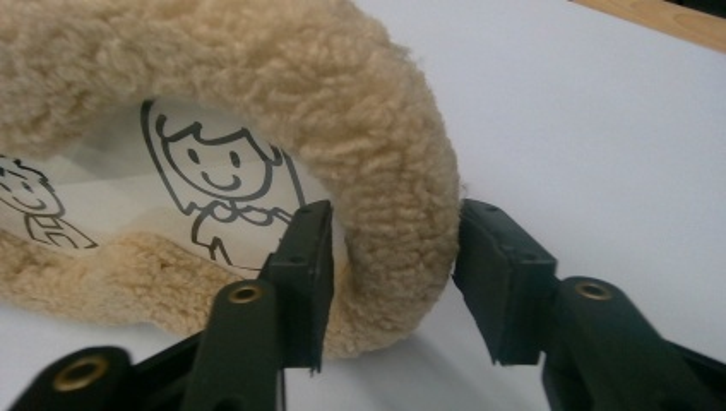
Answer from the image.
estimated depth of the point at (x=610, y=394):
5.0 centimeters.
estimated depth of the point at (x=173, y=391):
6.0 centimeters.
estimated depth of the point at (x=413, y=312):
9.7 centimeters.
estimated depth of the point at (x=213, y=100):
7.6 centimeters.
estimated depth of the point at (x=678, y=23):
23.5 centimeters.
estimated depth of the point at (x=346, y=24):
7.0 centimeters.
